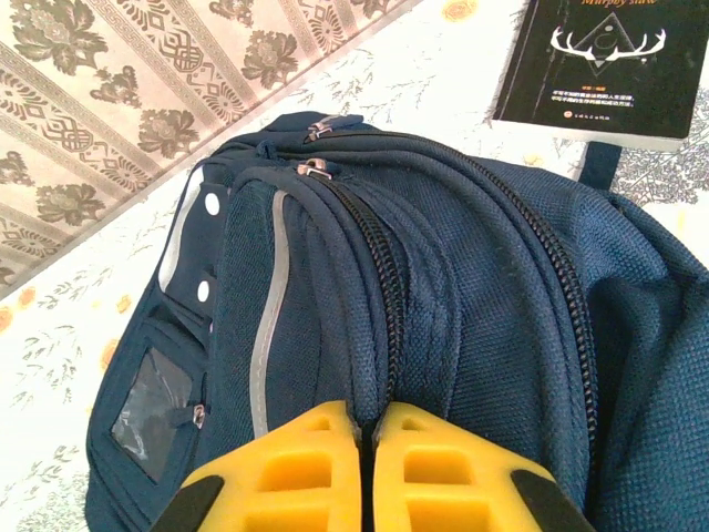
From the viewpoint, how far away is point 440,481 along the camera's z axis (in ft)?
0.234

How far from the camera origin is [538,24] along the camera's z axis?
397mm

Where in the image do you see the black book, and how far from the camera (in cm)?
[604, 61], 36.4 cm

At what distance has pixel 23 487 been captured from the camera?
0.406 meters

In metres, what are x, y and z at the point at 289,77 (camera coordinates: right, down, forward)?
(-0.080, -0.220, 0.499)

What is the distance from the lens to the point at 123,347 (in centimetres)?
39.6

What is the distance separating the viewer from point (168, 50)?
413mm

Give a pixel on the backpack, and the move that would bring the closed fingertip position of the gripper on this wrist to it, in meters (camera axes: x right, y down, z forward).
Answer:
(465, 277), offset (0.023, -0.032, 0.007)

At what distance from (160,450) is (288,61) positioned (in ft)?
1.358

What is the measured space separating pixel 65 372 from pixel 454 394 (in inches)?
18.70

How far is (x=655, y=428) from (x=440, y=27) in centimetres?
46.0

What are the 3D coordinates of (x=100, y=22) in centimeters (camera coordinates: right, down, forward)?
(-22.3, -21.1, 36.8)

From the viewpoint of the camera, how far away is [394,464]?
0.065 meters

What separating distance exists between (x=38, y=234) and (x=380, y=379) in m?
0.563

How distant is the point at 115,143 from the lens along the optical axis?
459 mm

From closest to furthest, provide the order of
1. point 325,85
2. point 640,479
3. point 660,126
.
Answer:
point 640,479 → point 660,126 → point 325,85

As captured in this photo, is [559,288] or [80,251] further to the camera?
[80,251]

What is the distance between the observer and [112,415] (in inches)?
14.88

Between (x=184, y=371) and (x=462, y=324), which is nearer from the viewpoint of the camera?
(x=462, y=324)
